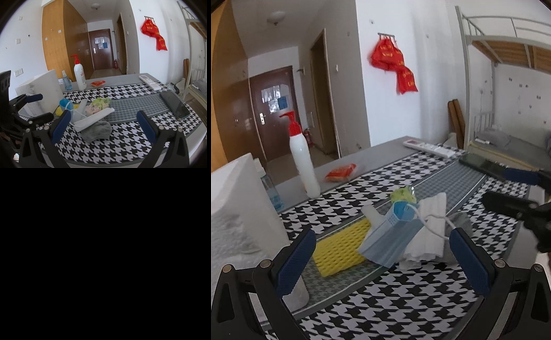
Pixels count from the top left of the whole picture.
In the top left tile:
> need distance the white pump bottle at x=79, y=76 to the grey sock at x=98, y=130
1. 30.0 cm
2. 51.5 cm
1
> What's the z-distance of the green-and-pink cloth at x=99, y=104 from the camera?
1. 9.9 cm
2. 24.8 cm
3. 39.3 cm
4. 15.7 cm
2
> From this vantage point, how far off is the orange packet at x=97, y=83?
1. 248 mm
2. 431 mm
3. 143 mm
2
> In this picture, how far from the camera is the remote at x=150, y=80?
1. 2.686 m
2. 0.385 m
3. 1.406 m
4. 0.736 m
2
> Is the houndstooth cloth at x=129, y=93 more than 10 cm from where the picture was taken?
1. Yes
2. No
1
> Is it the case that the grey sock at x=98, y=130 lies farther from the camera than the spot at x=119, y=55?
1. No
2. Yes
1
